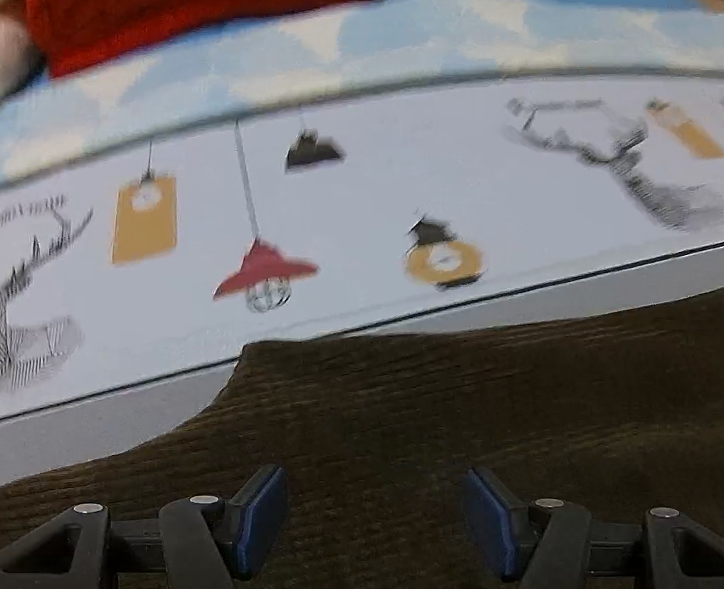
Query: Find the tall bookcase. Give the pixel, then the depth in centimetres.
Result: Not found
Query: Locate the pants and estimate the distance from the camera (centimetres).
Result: (572, 414), 27.2 cm
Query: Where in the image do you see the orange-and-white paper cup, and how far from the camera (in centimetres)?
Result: Not visible
